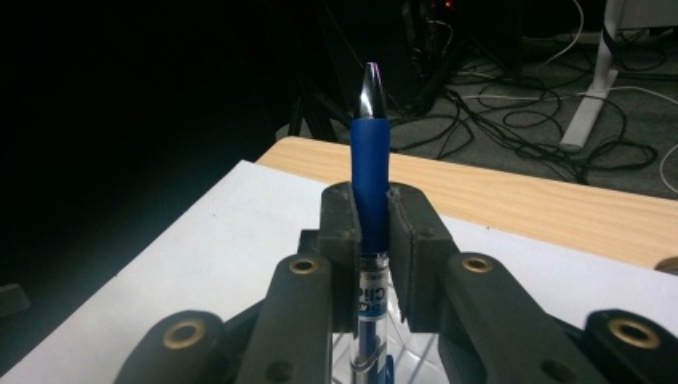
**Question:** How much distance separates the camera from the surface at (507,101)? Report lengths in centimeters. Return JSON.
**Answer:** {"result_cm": 154.3}

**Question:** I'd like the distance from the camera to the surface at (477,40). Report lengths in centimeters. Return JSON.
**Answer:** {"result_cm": 165.8}

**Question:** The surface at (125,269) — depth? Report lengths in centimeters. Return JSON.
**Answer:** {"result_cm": 47.0}

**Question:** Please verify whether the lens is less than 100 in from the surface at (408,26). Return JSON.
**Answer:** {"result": true}

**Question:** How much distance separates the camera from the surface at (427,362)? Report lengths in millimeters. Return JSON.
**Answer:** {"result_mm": 264}

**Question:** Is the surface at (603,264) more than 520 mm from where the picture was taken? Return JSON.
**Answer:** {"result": false}

